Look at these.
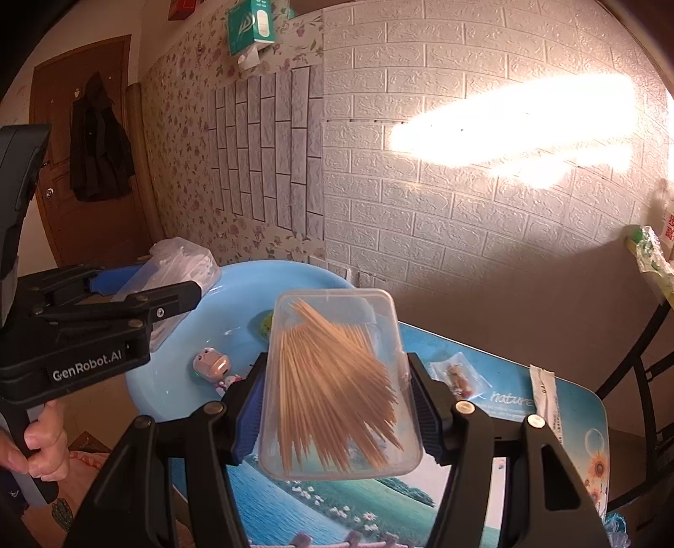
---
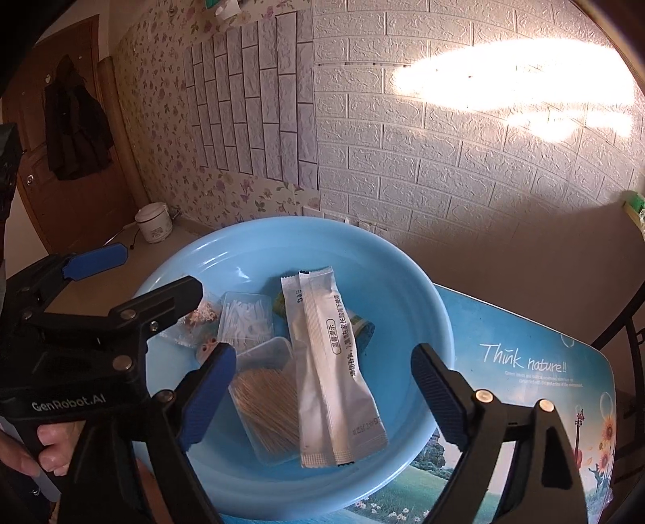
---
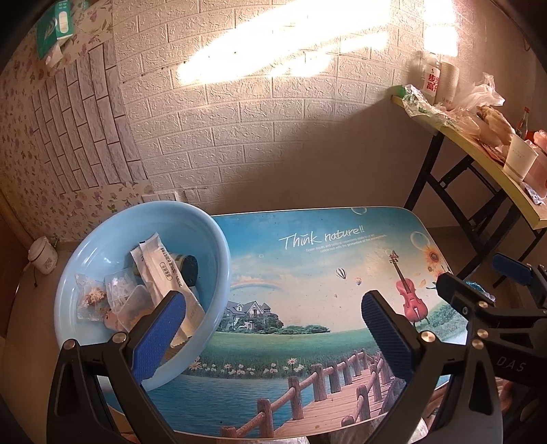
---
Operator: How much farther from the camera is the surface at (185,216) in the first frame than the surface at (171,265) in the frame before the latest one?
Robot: 1187 millimeters
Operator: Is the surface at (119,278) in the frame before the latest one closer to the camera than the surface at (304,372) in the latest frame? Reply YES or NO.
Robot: NO
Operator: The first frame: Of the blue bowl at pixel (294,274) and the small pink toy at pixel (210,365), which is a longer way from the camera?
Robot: the blue bowl
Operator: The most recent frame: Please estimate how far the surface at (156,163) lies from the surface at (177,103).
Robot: 250 millimeters
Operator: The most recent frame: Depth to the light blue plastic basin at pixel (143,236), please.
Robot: 280 millimeters
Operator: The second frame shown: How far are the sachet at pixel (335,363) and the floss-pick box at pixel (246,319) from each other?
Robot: 108 millimeters
